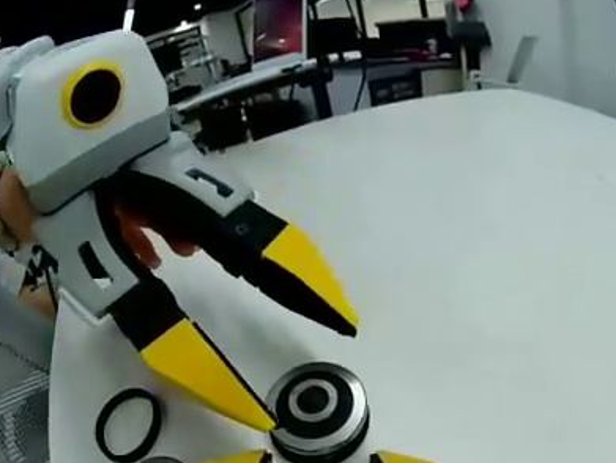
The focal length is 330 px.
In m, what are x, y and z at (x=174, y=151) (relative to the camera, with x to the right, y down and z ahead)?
(-0.063, -0.040, 0.148)

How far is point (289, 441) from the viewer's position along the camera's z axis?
0.104 m

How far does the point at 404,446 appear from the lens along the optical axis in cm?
10.8

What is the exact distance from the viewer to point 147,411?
0.144 meters

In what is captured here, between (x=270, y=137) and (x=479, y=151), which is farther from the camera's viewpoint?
(x=270, y=137)

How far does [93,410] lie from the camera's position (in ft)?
0.484

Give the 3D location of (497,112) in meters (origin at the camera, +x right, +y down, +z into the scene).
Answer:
(0.342, -0.237, 0.522)

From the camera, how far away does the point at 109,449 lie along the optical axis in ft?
0.408

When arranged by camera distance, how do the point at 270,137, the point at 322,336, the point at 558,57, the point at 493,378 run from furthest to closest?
the point at 558,57
the point at 270,137
the point at 322,336
the point at 493,378

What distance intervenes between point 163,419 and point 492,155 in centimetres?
40.1

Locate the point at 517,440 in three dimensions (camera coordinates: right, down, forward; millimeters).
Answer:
(86, 81, 96)

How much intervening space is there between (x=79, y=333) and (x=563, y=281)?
351 mm

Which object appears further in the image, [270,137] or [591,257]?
[270,137]

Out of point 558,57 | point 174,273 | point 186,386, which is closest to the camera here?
point 186,386

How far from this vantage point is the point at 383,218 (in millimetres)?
258

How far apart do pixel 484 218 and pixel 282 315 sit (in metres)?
0.170

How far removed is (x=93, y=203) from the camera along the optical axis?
0.117 m

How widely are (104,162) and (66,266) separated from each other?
4.5 cm

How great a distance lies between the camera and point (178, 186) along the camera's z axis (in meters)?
0.137

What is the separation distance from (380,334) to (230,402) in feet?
0.303

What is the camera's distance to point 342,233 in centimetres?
24.9

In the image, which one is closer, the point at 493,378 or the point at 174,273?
the point at 493,378

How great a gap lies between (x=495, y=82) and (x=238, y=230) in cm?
213.9
